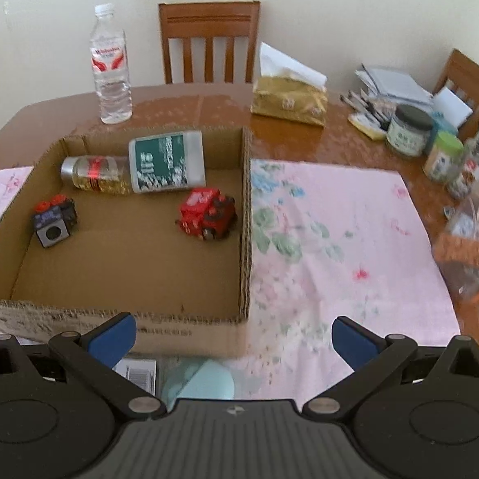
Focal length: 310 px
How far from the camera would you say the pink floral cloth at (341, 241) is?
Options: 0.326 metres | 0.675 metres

0.326 metres

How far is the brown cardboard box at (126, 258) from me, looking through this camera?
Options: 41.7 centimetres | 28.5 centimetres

28.5 centimetres

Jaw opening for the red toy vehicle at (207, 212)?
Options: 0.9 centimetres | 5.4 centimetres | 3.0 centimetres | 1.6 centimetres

5.4 centimetres

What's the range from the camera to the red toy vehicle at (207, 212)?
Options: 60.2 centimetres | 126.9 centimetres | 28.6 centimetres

28.6 centimetres

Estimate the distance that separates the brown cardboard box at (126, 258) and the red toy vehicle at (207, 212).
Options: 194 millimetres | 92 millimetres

92 millimetres

